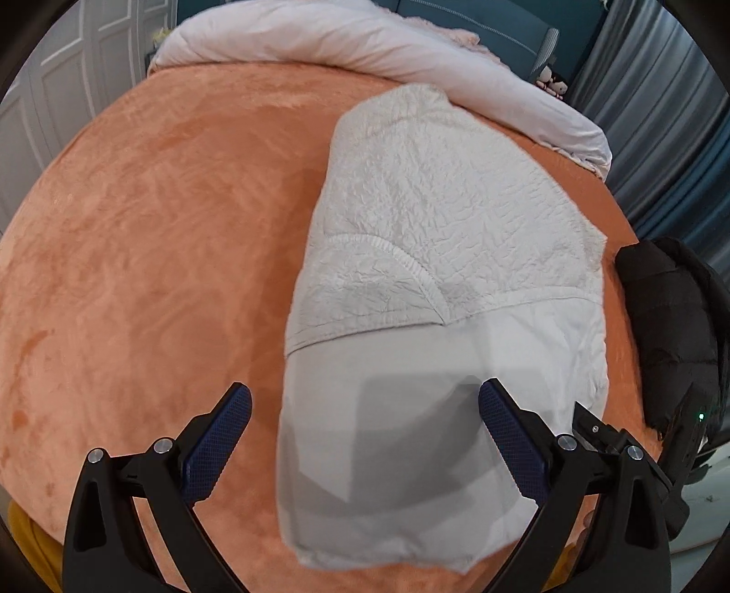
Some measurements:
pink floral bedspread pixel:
No pink floral bedspread in view
orange bedspread pixel:
<150, 256>
farther from viewpoint the spot at <239, 400> vs the spot at <251, 237>:
The spot at <251, 237>
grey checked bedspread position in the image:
Not in the image
the spot at <178, 341> depth from viewpoint:
198 millimetres
